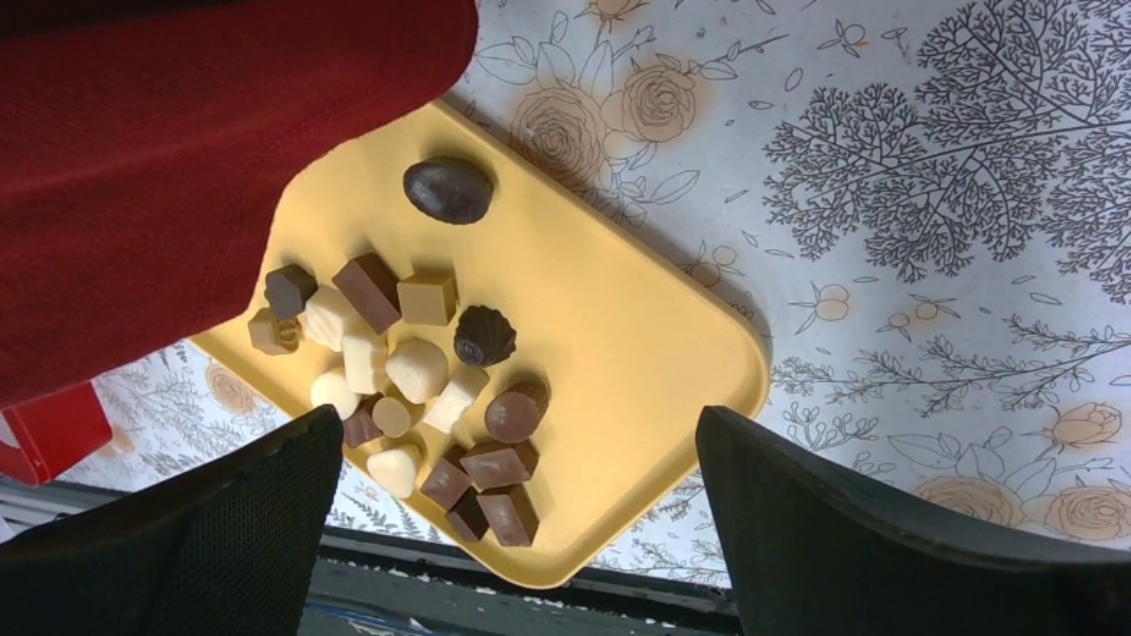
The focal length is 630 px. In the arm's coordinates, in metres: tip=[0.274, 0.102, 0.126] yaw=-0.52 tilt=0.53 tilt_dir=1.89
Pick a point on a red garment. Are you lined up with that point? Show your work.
Red garment: at (113, 137)
Going straight down, the gripper lands at: (642, 249)
Offset right in the picture: about -0.058 m
Offset up in the picture: about 0.068 m
Picture right, in the arm's axes = (cos(yaw), sin(yaw)) = (cos(-0.52), sin(-0.52)) = (0.868, -0.497)
Picture up, in the arm's axes = (-sin(yaw), cos(yaw)) = (0.497, 0.868)
Move = offset right * picture right + offset up * picture up = -0.058 * (0.868, -0.497) + 0.068 * (0.497, 0.868) = (-0.017, 0.088) m
New position = tip + move = (0.274, 0.102) + (-0.017, 0.088) = (0.257, 0.190) m
Distance to move = sqrt((-0.017)^2 + 0.088^2) = 0.090 m
Lined up (within 0.02 m)? 0.090 >= 0.02, so no
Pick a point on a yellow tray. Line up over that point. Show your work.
Yellow tray: at (639, 349)
Going straight down, the gripper lands at: (642, 249)
Offset right in the picture: about 0.001 m
Offset up in the picture: about -0.049 m
Picture right, in the arm's axes = (cos(yaw), sin(yaw)) = (cos(-0.52), sin(-0.52)) = (0.868, -0.497)
Picture up, in the arm's axes = (-sin(yaw), cos(yaw)) = (0.497, 0.868)
Move = offset right * picture right + offset up * picture up = 0.001 * (0.868, -0.497) + (-0.049) * (0.497, 0.868) = (-0.023, -0.043) m
New position = tip + move = (0.274, 0.102) + (-0.023, -0.043) = (0.251, 0.059) m
Distance to move = sqrt((-0.023)^2 + (-0.043)^2) = 0.049 m
Lined up before moving (within 0.02 m)? 0.049 >= 0.02, so no
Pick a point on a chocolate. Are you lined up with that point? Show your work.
Chocolate: at (482, 330)
Going straight down, the gripper lands at: (642, 249)
Offset right in the picture: about -0.070 m
Offset up in the picture: about -0.049 m
Picture right, in the arm's axes = (cos(yaw), sin(yaw)) = (cos(-0.52), sin(-0.52)) = (0.868, -0.497)
Picture up, in the arm's axes = (-sin(yaw), cos(yaw)) = (0.497, 0.868)
Move = offset right * picture right + offset up * picture up = -0.070 * (0.868, -0.497) + (-0.049) * (0.497, 0.868) = (-0.085, -0.008) m
New position = tip + move = (0.274, 0.102) + (-0.085, -0.008) = (0.189, 0.094) m
Distance to move = sqrt((-0.085)^2 + (-0.008)^2) = 0.085 m
Lined up (within 0.02 m)? 0.085 >= 0.02, so no
